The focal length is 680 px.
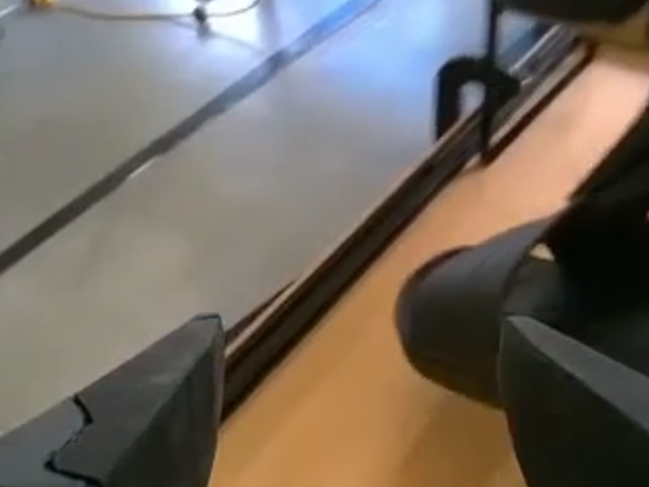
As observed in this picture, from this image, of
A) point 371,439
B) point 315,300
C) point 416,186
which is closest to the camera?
point 371,439

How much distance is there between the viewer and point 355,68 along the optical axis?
230.8cm

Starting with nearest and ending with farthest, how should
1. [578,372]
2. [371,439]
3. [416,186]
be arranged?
[578,372], [371,439], [416,186]

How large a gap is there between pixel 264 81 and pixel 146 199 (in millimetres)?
654

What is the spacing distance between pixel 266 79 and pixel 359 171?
61.3 centimetres

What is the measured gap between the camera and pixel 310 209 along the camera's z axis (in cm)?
180.9

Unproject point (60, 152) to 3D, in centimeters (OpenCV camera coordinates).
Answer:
(-83.0, -28.4, 210.2)

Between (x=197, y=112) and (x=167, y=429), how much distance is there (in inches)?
86.75

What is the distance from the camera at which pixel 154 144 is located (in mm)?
2086

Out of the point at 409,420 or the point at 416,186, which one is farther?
the point at 416,186

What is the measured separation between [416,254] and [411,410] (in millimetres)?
128

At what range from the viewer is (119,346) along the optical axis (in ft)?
5.025

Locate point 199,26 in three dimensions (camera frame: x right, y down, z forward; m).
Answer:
(-0.490, -0.846, 2.621)

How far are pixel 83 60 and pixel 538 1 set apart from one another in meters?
2.406

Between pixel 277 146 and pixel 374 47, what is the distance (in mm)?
639

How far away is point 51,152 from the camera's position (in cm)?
210.5

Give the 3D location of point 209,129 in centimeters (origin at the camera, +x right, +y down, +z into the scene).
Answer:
(-36.1, -35.7, 211.9)

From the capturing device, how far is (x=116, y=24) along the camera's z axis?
269.5 centimetres

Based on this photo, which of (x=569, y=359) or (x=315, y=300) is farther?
(x=315, y=300)

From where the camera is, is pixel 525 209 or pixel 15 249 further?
pixel 15 249

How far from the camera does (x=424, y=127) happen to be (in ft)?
6.666

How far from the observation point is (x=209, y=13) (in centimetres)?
270.4

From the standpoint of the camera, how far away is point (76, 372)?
4.899ft
